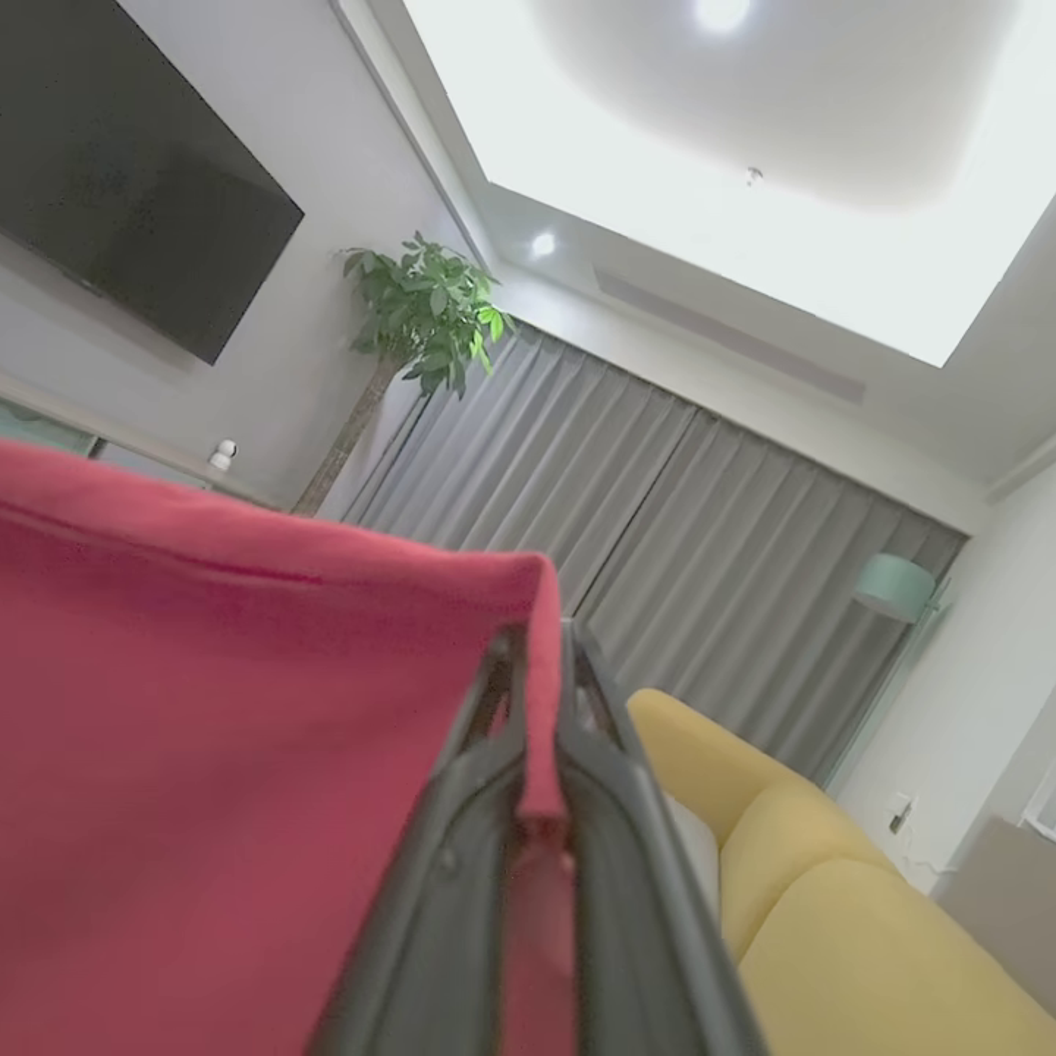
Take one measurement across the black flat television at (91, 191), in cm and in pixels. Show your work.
True size ≈ 71.5 cm
Endpoints: (46, 262), (173, 64)
Size in the image = √((173 - 46)² + (262 - 64)²) = 235 px
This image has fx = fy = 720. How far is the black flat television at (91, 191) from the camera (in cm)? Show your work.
Distance from the camera = focal length · true size / size in the image = 720 · 71.5 / 235 = 219.1 cm
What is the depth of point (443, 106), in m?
3.184
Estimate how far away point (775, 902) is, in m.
1.561
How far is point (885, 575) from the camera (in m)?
3.125
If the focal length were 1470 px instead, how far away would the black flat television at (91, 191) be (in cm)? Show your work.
Distance from the camera = focal length · true size / size in the image = 1470 · 71.5 / 235 = 447.3 cm
